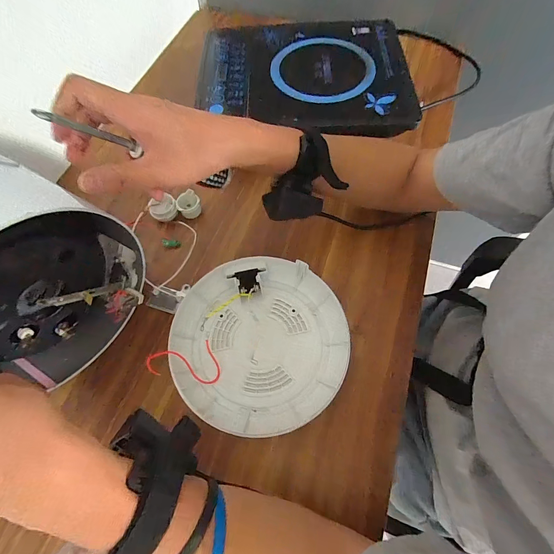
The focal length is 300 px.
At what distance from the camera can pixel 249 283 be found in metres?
0.390

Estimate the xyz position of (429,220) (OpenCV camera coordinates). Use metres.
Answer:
(0.210, -0.078, 0.427)

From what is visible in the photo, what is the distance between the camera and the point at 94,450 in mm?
189

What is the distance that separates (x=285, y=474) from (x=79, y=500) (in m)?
0.185

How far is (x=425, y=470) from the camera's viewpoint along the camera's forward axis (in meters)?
0.424

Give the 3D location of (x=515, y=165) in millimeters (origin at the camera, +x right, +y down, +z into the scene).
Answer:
(208, -97, 272)

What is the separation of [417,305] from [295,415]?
0.210 meters

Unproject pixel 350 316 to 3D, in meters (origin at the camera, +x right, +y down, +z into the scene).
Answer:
(0.094, 0.051, 0.394)

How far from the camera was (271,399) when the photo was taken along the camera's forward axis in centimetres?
34.5

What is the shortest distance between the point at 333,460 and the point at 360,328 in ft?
0.499

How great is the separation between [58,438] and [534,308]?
1.224 ft

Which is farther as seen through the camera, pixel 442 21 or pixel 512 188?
pixel 442 21

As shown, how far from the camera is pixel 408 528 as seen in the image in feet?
1.508

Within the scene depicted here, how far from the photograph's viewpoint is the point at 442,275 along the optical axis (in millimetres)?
1198

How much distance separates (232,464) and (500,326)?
30.6 cm

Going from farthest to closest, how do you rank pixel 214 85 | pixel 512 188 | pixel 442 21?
pixel 442 21
pixel 214 85
pixel 512 188

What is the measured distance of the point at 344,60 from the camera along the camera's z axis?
1.801ft

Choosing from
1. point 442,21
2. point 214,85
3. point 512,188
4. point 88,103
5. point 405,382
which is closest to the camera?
point 88,103

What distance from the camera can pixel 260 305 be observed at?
15.51 inches

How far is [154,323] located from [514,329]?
15.88 inches

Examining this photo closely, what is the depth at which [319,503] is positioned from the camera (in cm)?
28.3

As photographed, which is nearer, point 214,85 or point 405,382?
point 405,382

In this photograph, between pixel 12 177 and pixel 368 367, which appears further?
pixel 368 367
